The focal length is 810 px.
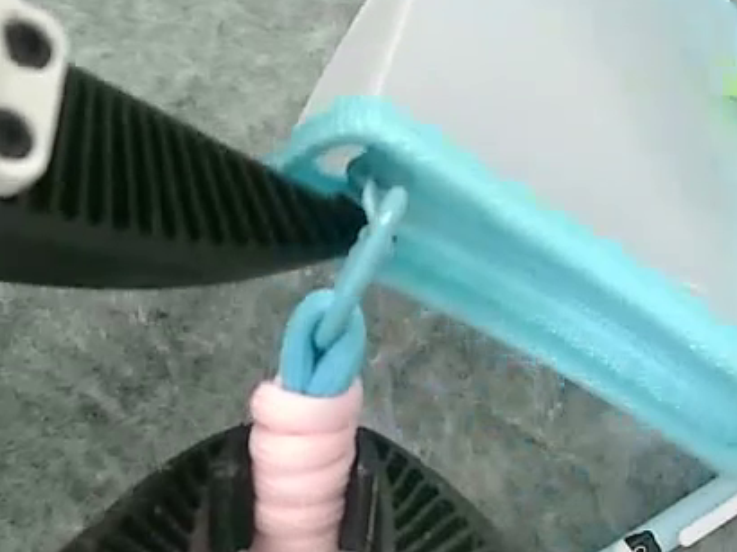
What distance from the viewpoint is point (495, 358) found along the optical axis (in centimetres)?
25.6

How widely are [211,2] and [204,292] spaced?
0.317ft

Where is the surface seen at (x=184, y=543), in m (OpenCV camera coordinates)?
(-0.023, 0.033, 0.098)

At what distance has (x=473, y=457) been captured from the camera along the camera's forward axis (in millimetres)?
246

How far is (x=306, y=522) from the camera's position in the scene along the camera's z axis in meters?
0.115

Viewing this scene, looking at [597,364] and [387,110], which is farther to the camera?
[597,364]

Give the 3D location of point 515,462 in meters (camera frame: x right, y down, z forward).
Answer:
(0.045, 0.058, 0.248)

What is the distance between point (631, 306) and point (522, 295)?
1.8 centimetres

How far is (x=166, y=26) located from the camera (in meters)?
0.264

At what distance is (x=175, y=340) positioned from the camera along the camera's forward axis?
0.238 meters

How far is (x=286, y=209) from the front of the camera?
4.79 inches

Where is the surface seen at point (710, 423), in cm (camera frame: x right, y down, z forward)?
(6.4, 2.8, 15.1)

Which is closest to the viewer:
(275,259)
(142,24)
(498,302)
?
(275,259)

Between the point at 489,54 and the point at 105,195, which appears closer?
the point at 105,195

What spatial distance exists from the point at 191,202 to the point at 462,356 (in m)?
0.159

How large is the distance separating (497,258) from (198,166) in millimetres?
52

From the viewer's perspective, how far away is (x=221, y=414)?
0.235m

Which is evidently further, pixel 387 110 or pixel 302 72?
pixel 302 72

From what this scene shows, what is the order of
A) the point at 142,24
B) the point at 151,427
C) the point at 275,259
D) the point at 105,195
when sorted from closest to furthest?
the point at 105,195 < the point at 275,259 < the point at 151,427 < the point at 142,24

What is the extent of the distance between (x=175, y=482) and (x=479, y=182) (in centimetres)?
6.3

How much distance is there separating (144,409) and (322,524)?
130mm

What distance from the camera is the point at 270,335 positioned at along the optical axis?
244 millimetres

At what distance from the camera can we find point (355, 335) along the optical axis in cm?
11.6
